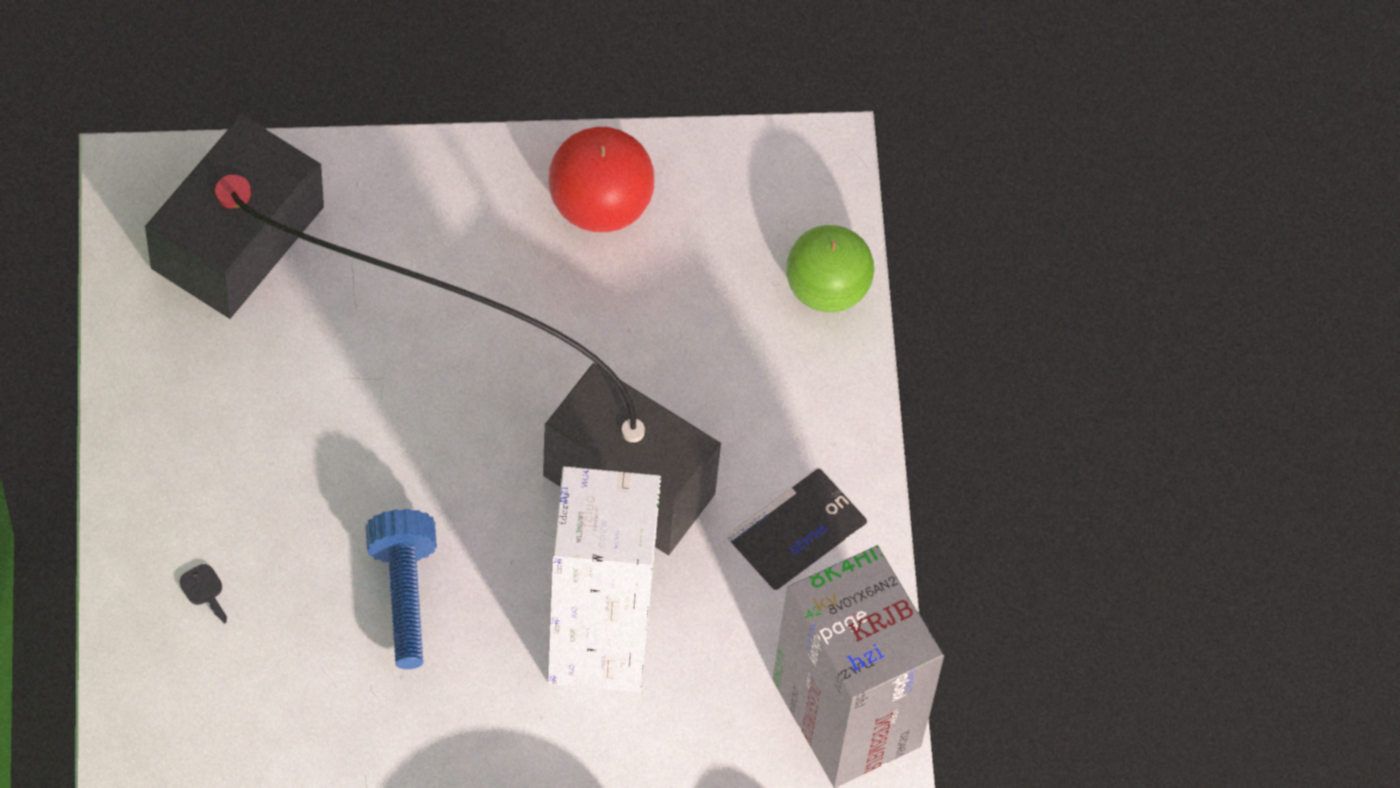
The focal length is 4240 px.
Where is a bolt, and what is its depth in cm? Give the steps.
Location: (402, 554)
Edges: (399, 510), (409, 668)
Apparent span = √((409 - 399)² + (668 - 510)²) = 158 px
True span ≈ 11.1 cm
Distance = focal length · true span / apparent span = 4240 · 11.1 / 158 = 297.9 cm
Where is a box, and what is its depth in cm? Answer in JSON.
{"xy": [856, 666], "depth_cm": 273.9}
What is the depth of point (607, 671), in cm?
286.6
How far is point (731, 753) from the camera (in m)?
2.88
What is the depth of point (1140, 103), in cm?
394.8
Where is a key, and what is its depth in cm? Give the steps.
Location: (203, 588)
Edges: (191, 569), (225, 623)
Apparent span = √((225 - 191)² + (623 - 569)²) = 64 px
True span ≈ 4.5 cm
Distance = focal length · true span / apparent span = 4240 · 4.5 / 64 = 298.1 cm
